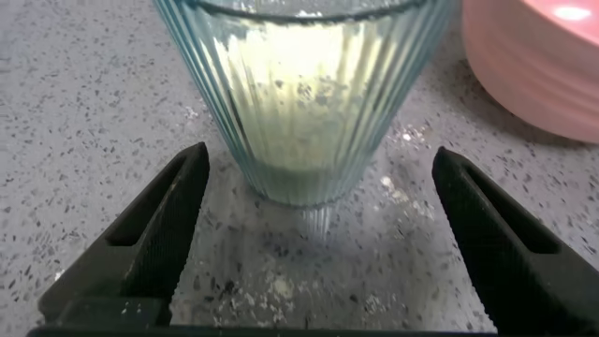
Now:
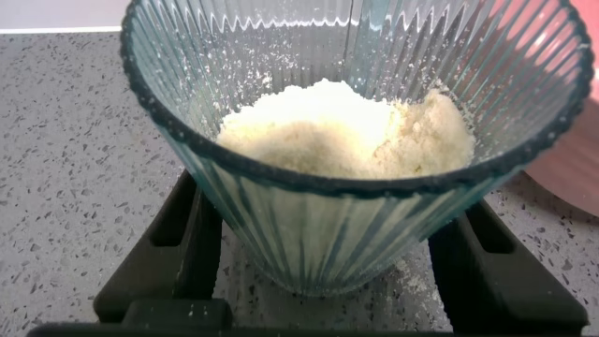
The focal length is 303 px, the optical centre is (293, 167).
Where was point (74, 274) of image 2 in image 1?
[101, 197]
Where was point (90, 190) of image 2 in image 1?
[106, 129]
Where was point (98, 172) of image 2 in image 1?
[112, 114]
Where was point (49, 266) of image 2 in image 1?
[77, 191]
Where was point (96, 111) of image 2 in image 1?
[104, 61]
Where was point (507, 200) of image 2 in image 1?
[481, 128]
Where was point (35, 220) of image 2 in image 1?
[59, 155]
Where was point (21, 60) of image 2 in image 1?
[25, 16]
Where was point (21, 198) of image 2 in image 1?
[44, 138]
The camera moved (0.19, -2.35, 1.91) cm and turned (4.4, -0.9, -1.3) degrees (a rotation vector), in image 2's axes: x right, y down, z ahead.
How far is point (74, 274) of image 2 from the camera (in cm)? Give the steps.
Match in image 1: (101, 197)
Lens distortion: small
Without the rotation = (101, 197) rotated by (-4.4, 0.9, 1.3) degrees = (105, 216)
Disparity in y = 216 - 274 = -58 px
Pixels from centre = 216 - 167 = 49 px
Depth = (focal length * move down - pixels from centre * move ahead) / disparity = (303 * (-2.35) - 49 * 1.91) / (-58) = (-712.05 - 93.59) / (-58) = -805.64 / (-58) = 13.9 cm
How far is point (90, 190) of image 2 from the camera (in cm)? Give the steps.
Match in image 1: (106, 129)
Lens distortion: small
Without the rotation = (106, 129) rotated by (-4.4, 0.9, 1.3) degrees = (114, 149)
Disparity in y = 149 - 190 = -41 px
Pixels from centre = 149 - 167 = -18 px
Depth = (focal length * move down - pixels from centre * move ahead) / disparity = (303 * (-2.35) - (-18) * 1.91) / (-41) = (-712.05 - (-34.38)) / (-41) = -677.67 / (-41) = 16.5 cm
